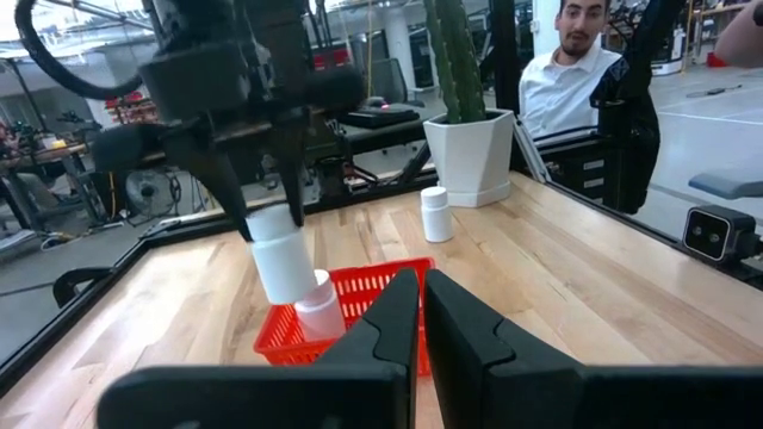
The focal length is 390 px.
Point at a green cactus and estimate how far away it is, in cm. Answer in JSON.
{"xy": [448, 31], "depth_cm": 58.1}
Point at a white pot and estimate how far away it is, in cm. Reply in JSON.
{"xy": [470, 147], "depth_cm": 58.3}
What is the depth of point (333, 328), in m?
0.325
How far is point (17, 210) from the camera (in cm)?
323.4
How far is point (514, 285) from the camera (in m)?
0.412
